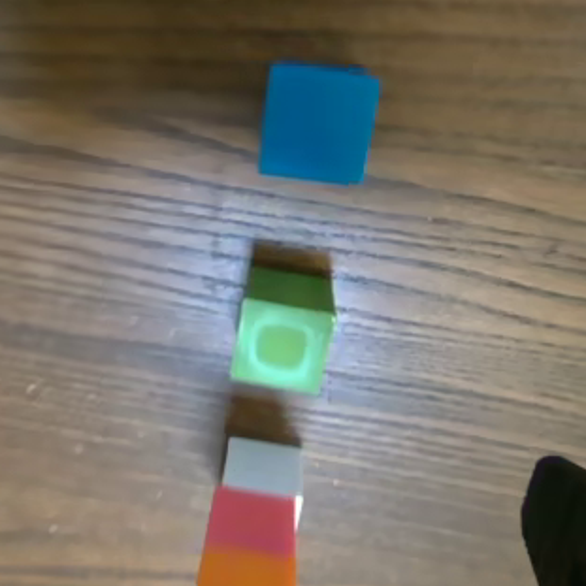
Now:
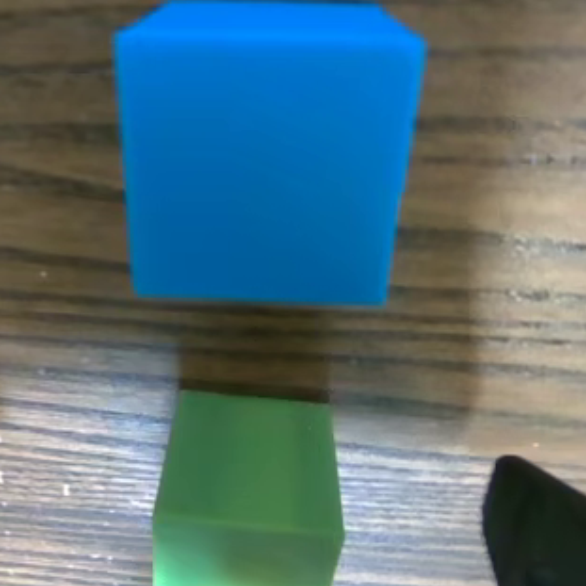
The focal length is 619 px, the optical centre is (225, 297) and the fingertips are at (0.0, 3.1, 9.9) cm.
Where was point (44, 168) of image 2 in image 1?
[202, 133]
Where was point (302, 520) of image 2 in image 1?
[317, 305]
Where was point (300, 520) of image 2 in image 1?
[316, 307]
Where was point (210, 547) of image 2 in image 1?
[270, 315]
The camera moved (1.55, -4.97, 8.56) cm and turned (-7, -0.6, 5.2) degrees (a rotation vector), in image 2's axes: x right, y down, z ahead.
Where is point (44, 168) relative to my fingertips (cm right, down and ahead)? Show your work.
Match in image 1: (202, 133)
Lens distortion: small
With the camera's turn undone = (202, 133) rotated by (7, 0.6, -5.2) degrees = (189, 52)
Parallax in x = 189 - 44 = 145 px
Pixels from centre = 189 - 225 = -36 px
Depth = (focal length * move right - pixels from centre * move ahead) / parallax = (619 * 1.55 - (-36) * 8.56) / 145 = (959.45 - (-308.16)) / 145 = 1267.61 / 145 = 8.7 cm
Right of the camera = (x - centre x) * depth / focal length = (44 - 225) * 8.7 / 619 = -2.5 cm
Down from the camera = (y - centre y) * depth / focal length = (168 - 297) * 8.7 / 619 = -1.8 cm
From the fingertips = (right, down, depth) - fingertips = (-2.5, -1.8, 8.7) - (0.0, 3.1, 9.9) = (-2.5, -4.9, -1.2) cm
Between the fingers? no
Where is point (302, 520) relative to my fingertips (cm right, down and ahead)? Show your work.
Match in image 1: (317, 305)
Lens distortion: small
With the camera's turn undone = (317, 305) rotated by (7, 0.6, -5.2) degrees = (321, 220)
Parallax in y = 220 - 520 = -300 px
Pixels from centre = 220 - 297 = -77 px
Depth = (focal length * move down - pixels from centre * move ahead) / parallax = (619 * (-4.97) - (-77) * 8.56) / (-300) = (-3076.43 - (-659.12)) / (-300) = -2417.31 / (-300) = 8.1 cm
Right of the camera = (x - centre x) * depth / focal length = (302 - 225) * 8.1 / 619 = 1.0 cm
Down from the camera = (y - centre y) * depth / focal length = (520 - 297) * 8.1 / 619 = 2.9 cm
From the fingertips = (right, down, depth) - fingertips = (1.0, 2.9, 8.1) - (0.0, 3.1, 9.9) = (1.0, -0.2, -1.8) cm
Between the fingers? maybe
